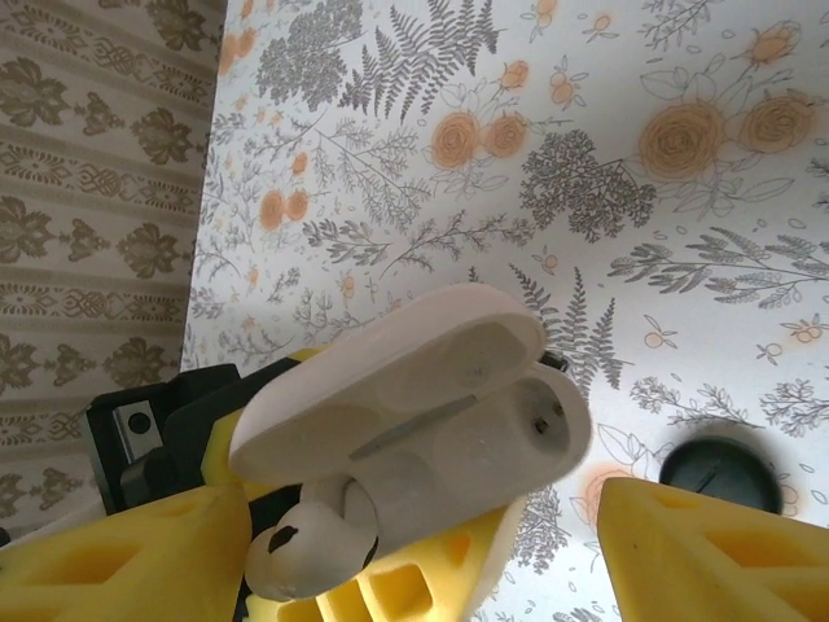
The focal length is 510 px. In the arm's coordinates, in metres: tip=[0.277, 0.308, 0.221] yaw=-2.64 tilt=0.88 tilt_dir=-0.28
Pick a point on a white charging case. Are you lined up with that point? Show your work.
White charging case: pixel (428, 415)
Spot straight below the gripper: (424, 503)
Error right in the picture ≈ 0.004 m
Error up in the picture ≈ 0.017 m
Picture right, in the arm's axes = (cos(yaw), sin(yaw)) = (cos(-2.64), sin(-2.64)) = (-0.877, -0.481)
Picture up, in the arm's axes = (-sin(yaw), cos(yaw)) = (0.481, -0.877)
Move = error right · picture right + error up · picture up = 0.004 · (-0.877, -0.481) + 0.017 · (0.481, -0.877) = (0.005, -0.017) m
Target = tip + move = (0.277, 0.308) + (0.005, -0.017) = (0.282, 0.291) m
Length of the move = √(0.005² + (-0.017)²) = 0.018 m
Lined up (within 0.02 m)? 0.018 < 0.02, so yes
